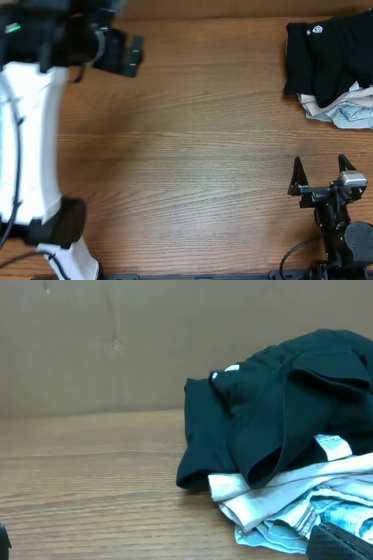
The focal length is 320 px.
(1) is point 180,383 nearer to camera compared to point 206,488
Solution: nope
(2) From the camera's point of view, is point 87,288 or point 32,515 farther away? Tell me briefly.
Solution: Point 87,288.
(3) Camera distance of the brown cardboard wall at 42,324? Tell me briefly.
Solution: Around 55.3 centimeters.
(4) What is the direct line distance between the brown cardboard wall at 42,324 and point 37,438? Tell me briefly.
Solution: Looks like 20.4 centimeters.
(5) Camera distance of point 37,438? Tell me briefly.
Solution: Depth: 54.8 centimeters.
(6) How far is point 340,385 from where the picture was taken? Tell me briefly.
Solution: Depth: 30.3 centimeters.
